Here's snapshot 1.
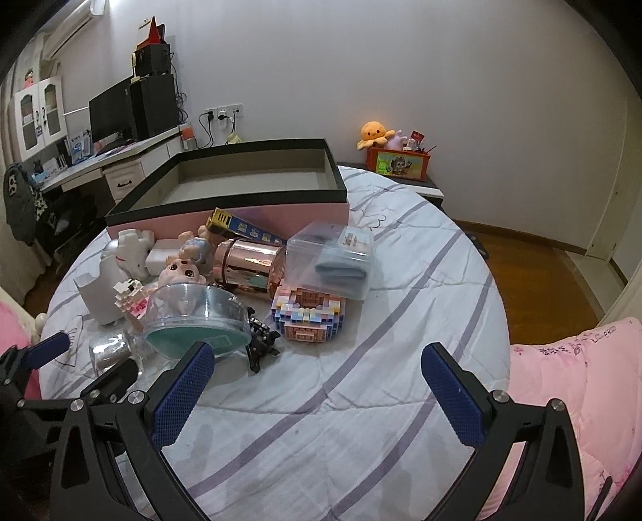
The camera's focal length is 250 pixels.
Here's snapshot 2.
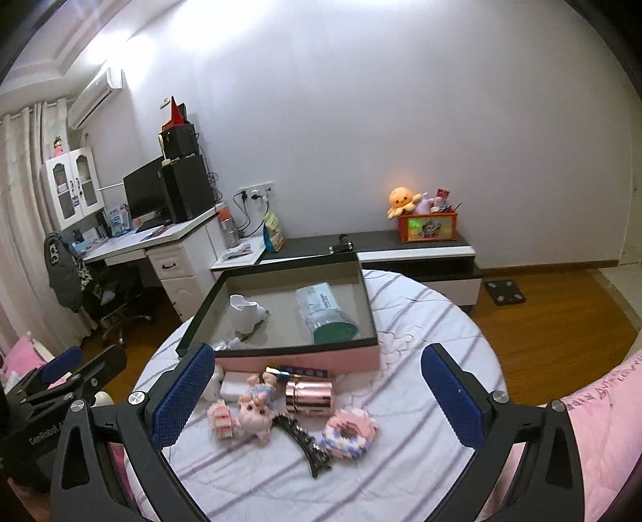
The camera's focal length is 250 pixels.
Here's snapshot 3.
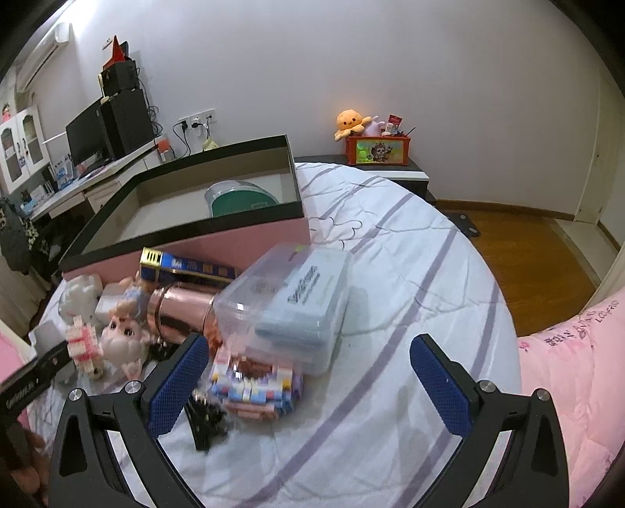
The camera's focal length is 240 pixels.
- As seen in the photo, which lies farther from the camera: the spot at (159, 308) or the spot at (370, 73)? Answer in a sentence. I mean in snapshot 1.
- The spot at (370, 73) is deeper.
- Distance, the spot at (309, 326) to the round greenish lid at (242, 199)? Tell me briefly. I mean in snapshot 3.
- About 5.4 inches apart.
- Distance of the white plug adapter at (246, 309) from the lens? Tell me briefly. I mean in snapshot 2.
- 14.7 inches or so.
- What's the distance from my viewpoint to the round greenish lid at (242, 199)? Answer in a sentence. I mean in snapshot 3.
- That's 7.7 inches.
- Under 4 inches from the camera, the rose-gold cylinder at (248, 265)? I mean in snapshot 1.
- nope
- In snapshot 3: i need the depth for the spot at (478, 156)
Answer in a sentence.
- Its depth is about 48.1 inches.
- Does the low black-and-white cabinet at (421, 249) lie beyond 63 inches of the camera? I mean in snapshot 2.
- nope
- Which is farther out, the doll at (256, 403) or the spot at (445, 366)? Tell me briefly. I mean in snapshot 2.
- Probably the doll at (256, 403).
